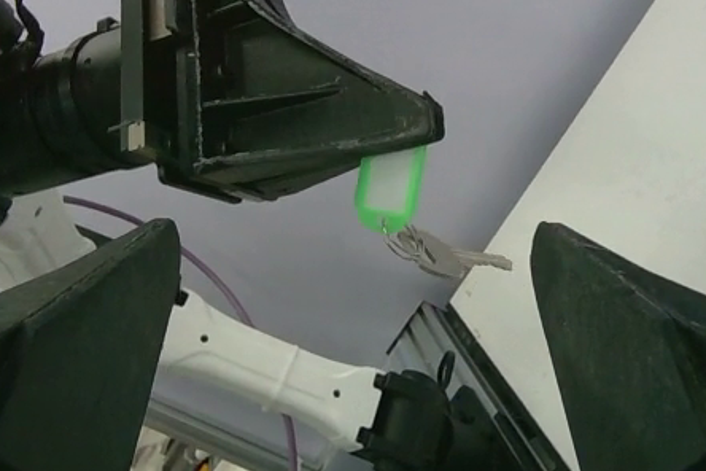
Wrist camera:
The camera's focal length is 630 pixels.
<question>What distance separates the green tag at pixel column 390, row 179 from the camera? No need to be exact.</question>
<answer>The depth is 0.21 meters.</answer>
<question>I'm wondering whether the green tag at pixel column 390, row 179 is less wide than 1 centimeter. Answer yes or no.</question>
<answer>No</answer>
